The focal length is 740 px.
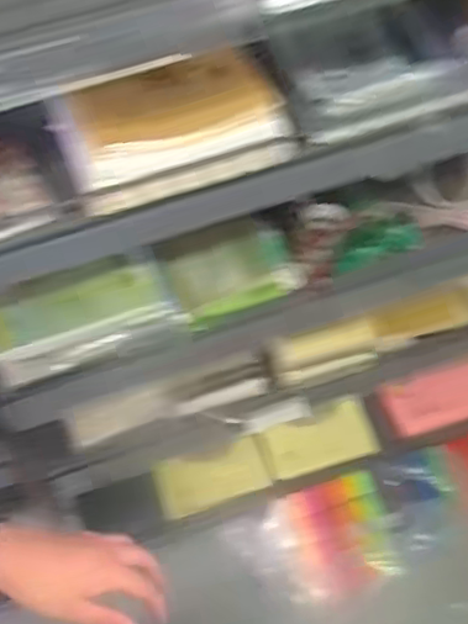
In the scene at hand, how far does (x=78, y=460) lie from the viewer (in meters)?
1.065

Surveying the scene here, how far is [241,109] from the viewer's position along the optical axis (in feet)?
2.284

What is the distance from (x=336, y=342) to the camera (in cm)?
111.0

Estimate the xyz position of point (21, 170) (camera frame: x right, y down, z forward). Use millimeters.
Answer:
(-196, -129, 702)

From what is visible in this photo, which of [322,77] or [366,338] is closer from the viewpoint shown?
[322,77]

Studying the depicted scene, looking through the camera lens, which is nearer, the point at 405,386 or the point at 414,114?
the point at 414,114

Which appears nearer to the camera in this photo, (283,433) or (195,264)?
(195,264)

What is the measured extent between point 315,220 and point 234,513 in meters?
0.635

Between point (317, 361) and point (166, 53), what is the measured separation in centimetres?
65.1

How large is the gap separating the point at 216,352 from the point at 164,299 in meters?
0.127

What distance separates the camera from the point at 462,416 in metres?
1.385

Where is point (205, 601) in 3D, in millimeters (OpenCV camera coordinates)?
(-53, 540, 1335)

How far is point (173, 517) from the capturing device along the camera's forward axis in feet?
4.224

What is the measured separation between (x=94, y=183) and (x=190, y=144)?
3.64 inches

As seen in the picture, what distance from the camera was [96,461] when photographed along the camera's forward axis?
1.084 metres

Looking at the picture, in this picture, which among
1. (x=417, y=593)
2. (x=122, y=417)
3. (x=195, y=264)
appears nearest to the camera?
(x=195, y=264)

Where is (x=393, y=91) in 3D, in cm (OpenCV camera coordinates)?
(14.9, -20.5, 73.3)

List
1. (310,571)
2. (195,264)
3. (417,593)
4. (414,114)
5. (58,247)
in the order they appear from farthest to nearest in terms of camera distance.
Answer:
(417,593) > (310,571) > (195,264) > (414,114) > (58,247)

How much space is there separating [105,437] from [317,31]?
2.036 feet

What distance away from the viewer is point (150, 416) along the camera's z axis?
109.2 centimetres

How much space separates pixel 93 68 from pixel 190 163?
6.26 inches

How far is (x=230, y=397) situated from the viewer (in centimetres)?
110.8

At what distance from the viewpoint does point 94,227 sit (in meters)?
0.684
